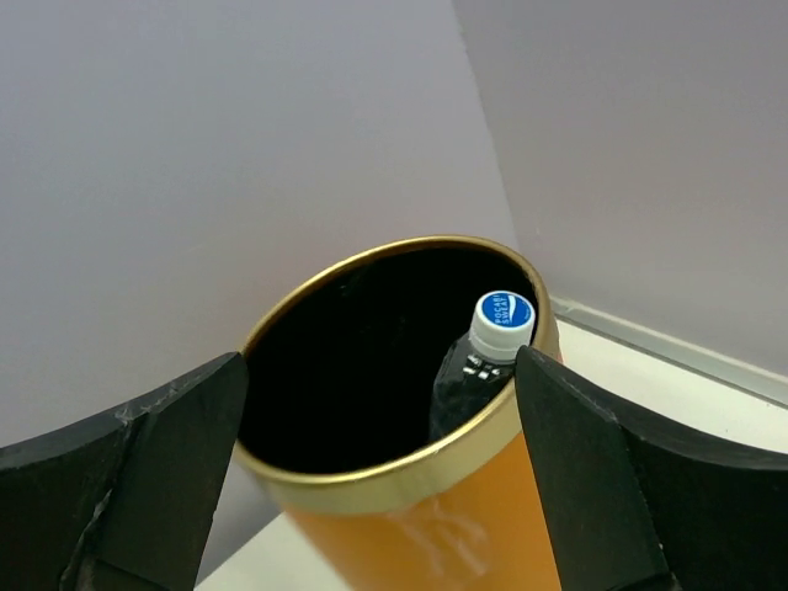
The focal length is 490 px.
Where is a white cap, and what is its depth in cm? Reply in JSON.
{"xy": [505, 317], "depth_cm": 24.4}
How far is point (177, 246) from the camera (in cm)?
44.7
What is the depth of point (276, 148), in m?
0.473
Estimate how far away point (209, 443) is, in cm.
12.1
